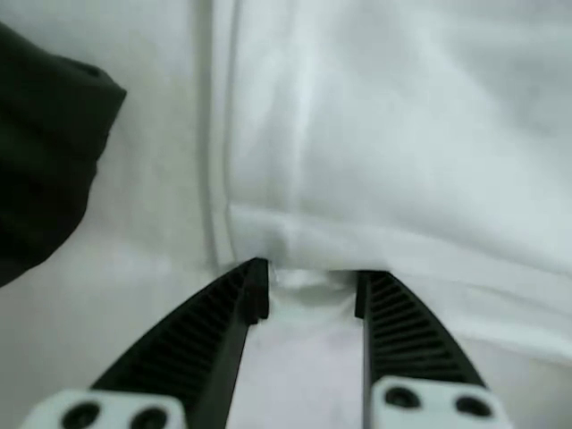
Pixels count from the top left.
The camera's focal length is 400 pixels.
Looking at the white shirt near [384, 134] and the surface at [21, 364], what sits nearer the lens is the white shirt near [384, 134].
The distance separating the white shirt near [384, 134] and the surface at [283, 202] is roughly 3.4 cm.
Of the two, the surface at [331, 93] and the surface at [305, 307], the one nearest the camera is the surface at [331, 93].
